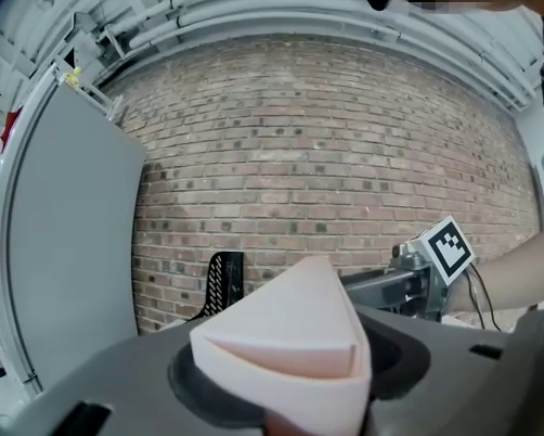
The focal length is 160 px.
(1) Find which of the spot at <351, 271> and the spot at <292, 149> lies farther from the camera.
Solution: spot at <292, 149>
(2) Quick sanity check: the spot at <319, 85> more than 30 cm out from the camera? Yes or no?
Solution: yes
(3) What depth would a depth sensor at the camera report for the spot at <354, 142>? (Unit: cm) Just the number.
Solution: 62.0
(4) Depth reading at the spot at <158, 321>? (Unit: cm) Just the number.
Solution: 60.9
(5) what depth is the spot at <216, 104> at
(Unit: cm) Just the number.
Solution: 73.9
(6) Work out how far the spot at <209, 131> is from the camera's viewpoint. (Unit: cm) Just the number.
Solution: 71.3
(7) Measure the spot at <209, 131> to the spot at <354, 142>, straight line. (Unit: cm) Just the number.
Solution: 65.7
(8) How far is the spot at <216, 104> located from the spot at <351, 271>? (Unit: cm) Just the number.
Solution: 99.3
